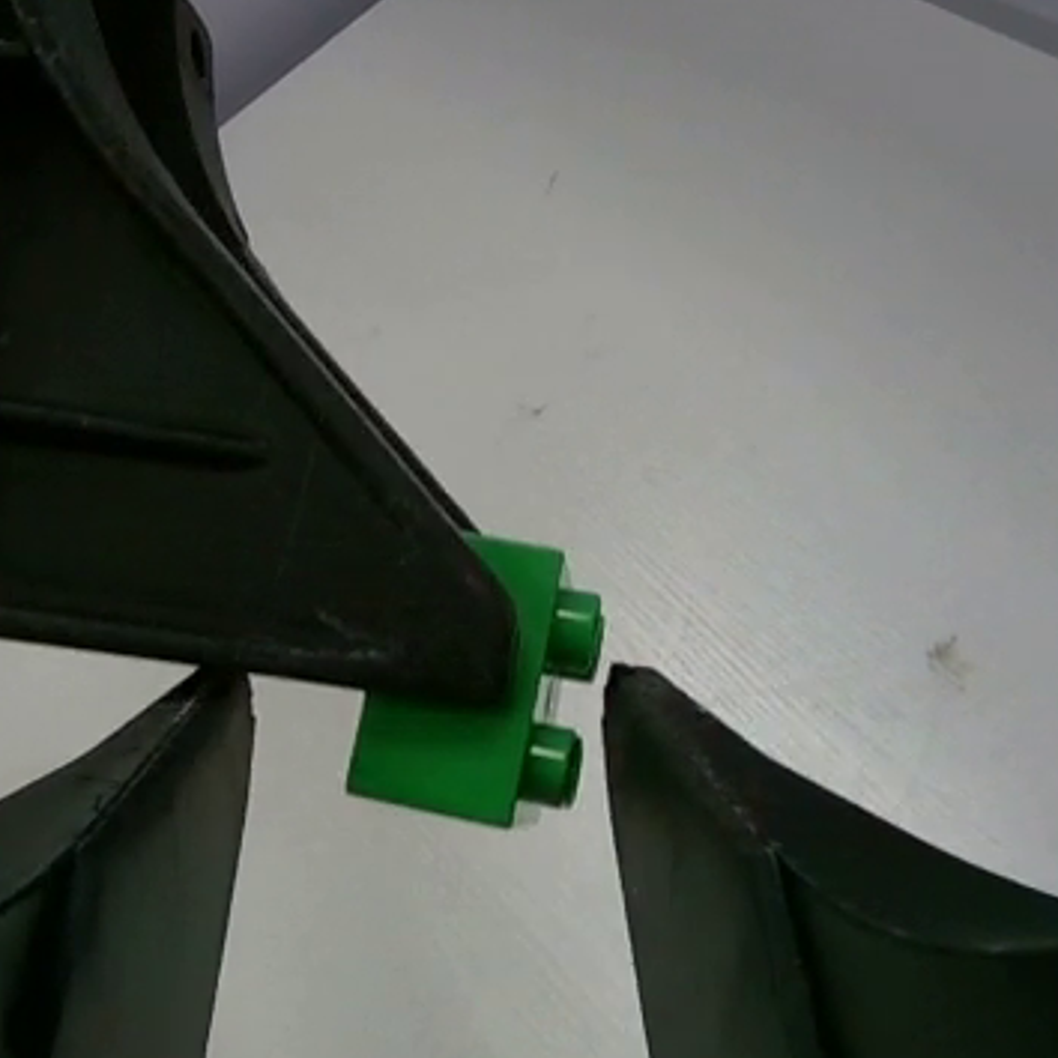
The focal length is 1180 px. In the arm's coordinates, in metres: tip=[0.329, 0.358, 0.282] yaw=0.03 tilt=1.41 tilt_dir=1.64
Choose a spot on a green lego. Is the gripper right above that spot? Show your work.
Green lego: pixel (476, 766)
Where the gripper would land: (423, 689)
Offset right in the picture: about 0.010 m
Offset up in the picture: about -0.016 m
Picture right, in the arm's axes = (cos(yaw), sin(yaw)) = (cos(0.03), sin(0.03)) = (1.000, 0.030)
Picture up, in the arm's axes = (-sin(yaw), cos(yaw)) = (-0.030, 1.000)
Move = offset right * picture right + offset up * picture up = 0.010 * (1.000, 0.030) + (-0.016) * (-0.030, 1.000) = (0.010, -0.016) m
Target = tip + move = (0.329, 0.358) + (0.010, -0.016) = (0.339, 0.342) m
Length of the move = sqrt(0.010^2 + (-0.016)^2) = 0.019 m
Lined up (within 0.02 m)? 0.019 < 0.02, so yes
